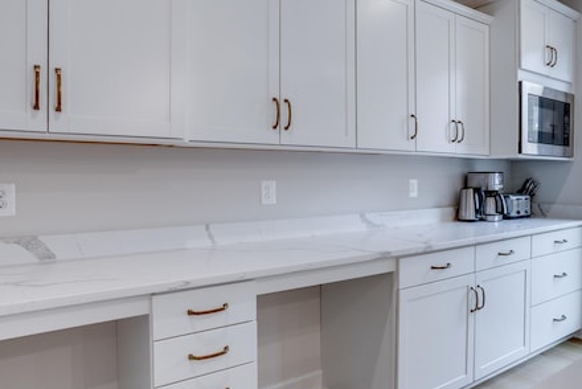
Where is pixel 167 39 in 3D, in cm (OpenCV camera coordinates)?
(-45, -57, 160)

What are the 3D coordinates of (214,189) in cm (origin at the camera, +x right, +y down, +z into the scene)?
(-35, -2, 210)

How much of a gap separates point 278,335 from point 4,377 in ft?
3.86

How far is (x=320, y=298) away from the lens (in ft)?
8.14

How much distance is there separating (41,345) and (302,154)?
1.41 m

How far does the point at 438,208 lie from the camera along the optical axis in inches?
117

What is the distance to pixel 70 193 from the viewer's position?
1772 millimetres

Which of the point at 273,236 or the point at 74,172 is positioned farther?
the point at 273,236

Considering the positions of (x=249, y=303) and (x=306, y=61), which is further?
(x=306, y=61)

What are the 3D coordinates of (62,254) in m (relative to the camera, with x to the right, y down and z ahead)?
(-0.86, 0.23, 1.73)

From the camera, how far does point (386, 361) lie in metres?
2.05

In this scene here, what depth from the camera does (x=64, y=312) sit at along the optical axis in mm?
1281

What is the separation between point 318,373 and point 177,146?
4.89 ft

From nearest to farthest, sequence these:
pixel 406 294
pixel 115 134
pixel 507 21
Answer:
pixel 115 134 < pixel 406 294 < pixel 507 21

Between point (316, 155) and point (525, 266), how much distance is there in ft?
4.58

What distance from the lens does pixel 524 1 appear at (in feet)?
8.83

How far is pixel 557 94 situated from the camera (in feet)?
9.83

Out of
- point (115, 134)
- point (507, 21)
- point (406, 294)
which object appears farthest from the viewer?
point (507, 21)

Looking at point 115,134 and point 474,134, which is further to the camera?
point 474,134

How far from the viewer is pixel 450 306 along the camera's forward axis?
2157mm

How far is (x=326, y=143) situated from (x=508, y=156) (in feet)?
4.76

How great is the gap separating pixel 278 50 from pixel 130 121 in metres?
0.72

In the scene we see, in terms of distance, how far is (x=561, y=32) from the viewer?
9.78 feet
